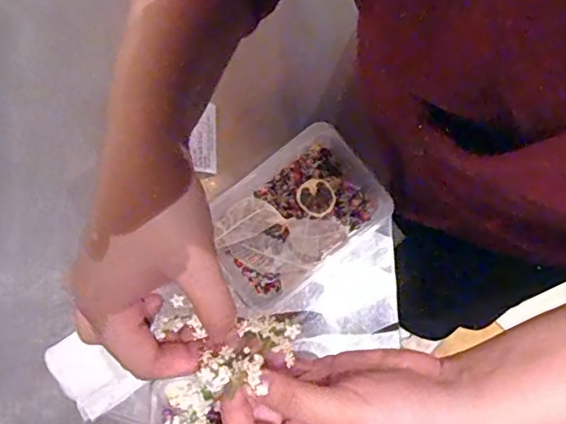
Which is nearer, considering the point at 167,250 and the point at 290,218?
the point at 167,250

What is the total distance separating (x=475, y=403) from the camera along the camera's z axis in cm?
29.3

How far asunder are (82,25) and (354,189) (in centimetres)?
38.7

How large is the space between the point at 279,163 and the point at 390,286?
17.4 cm

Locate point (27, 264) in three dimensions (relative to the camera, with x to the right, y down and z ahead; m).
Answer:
(-0.277, 0.057, 0.592)

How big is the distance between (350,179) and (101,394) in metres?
0.34

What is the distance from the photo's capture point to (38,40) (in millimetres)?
649

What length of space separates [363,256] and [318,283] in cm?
5.4

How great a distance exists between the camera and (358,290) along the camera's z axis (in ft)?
1.88

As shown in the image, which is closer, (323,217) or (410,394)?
(410,394)

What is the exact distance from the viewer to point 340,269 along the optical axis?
1.872 feet

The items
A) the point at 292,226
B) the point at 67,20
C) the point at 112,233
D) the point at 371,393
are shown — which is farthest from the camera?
the point at 67,20

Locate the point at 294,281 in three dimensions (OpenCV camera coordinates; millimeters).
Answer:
(11, 71, 560)

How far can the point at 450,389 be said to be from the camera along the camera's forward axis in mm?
297

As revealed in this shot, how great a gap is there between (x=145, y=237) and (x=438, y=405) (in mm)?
175

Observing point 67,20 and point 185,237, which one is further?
point 67,20

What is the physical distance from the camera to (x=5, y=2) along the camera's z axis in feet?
2.12

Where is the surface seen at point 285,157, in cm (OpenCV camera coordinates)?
(0.3, -5.7, 57.4)

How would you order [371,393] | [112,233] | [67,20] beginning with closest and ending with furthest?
[112,233] < [371,393] < [67,20]

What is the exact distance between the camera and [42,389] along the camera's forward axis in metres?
0.58

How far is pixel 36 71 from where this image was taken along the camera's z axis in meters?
0.64

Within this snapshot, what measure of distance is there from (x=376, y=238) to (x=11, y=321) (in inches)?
15.73

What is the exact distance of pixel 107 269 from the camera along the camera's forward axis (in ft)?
0.83
